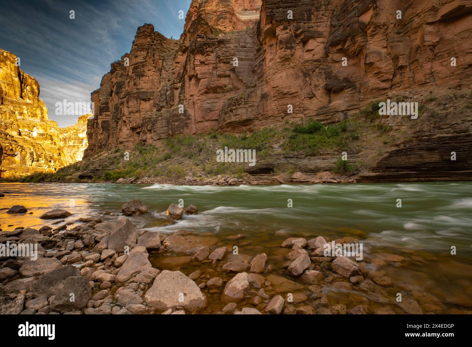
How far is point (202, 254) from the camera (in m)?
3.49
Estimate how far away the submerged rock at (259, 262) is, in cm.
308.4
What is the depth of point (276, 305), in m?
2.13
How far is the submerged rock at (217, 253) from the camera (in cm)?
348.8
